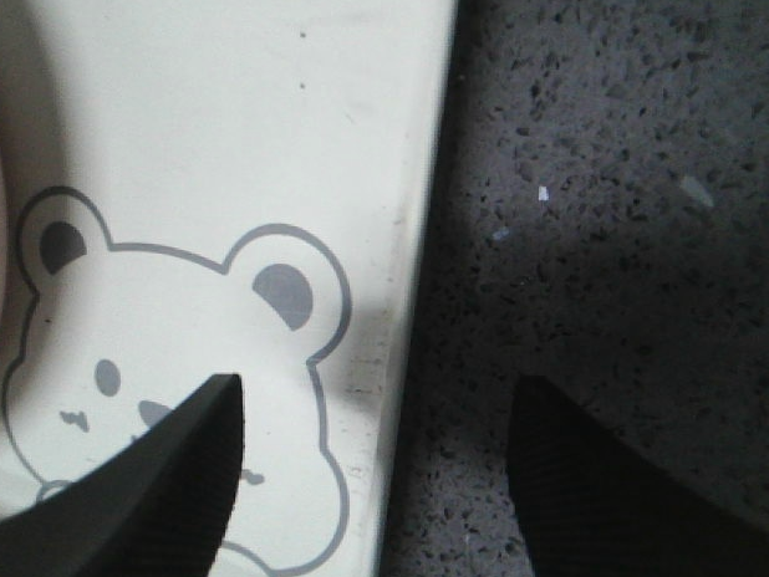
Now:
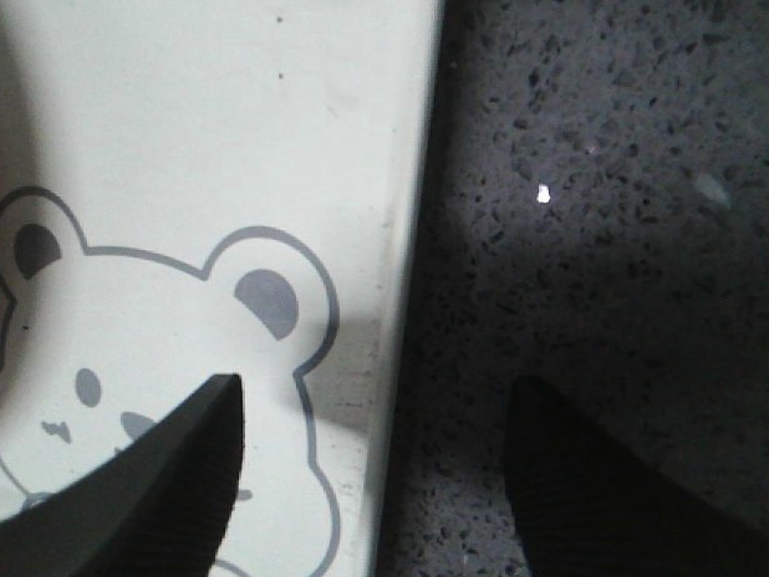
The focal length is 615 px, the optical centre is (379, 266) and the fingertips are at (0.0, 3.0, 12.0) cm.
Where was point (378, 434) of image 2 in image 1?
[387, 418]
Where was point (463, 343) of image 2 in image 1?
[467, 333]
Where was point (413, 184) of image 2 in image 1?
[424, 185]
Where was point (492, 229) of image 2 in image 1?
[495, 226]
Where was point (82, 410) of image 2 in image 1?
[101, 400]
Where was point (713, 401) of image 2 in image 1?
[698, 384]
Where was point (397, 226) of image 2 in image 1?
[408, 224]
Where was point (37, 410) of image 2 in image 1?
[56, 401]
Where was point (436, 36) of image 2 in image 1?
[447, 52]
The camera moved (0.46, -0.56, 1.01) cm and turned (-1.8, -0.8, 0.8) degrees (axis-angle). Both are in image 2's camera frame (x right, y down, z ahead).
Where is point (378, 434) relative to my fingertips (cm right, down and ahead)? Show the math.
Same point in image 1: (387, 418)
Lens distortion: small
With the camera's turn undone = (387, 418) rotated by (1.8, 0.8, -0.8) degrees = (397, 398)
Parallax in y = 398 - 434 = -36 px
Pixels from centre = 398 - 266 = 132 px
Depth = (focal length · move down - pixels from centre · move ahead) / parallax = (615 · (-0.56) - 132 · 1.01) / (-36) = (-344.4 - 133.32) / (-36) = -477.72 / (-36) = 13.3 cm
Right of the camera = (x - centre x) · depth / focal length = (378 - 379) · 13.3 / 615 = 0.0 cm
Down from the camera = (y - centre y) · depth / focal length = (434 - 266) · 13.3 / 615 = 3.6 cm
From the fingertips = (right, down, depth) - fingertips = (0.0, 3.6, 13.3) - (0.0, 3.0, 12.0) = (0.0, 0.6, 1.3) cm
Between the fingers? maybe
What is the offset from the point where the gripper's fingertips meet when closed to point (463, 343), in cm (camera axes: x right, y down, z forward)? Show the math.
Same point in image 1: (467, 333)
Lens distortion: small
With the camera's turn undone = (467, 333) rotated by (1.8, 0.8, -0.8) degrees = (476, 312)
Parallax in y = 312 - 343 = -31 px
Pixels from centre = 312 - 266 = 46 px
Depth = (focal length · move down - pixels from centre · move ahead) / parallax = (615 · (-0.56) - 46 · 1.01) / (-31) = (-344.4 - 46.46) / (-31) = -390.86 / (-31) = 12.6 cm
Right of the camera = (x - centre x) · depth / focal length = (463 - 379) · 12.6 / 615 = 1.7 cm
Down from the camera = (y - centre y) · depth / focal length = (343 - 266) · 12.6 / 615 = 1.6 cm
From the fingertips = (right, down, depth) - fingertips = (1.7, 1.6, 12.6) - (0.0, 3.0, 12.0) = (1.7, -1.4, 0.6) cm
Between the fingers? maybe
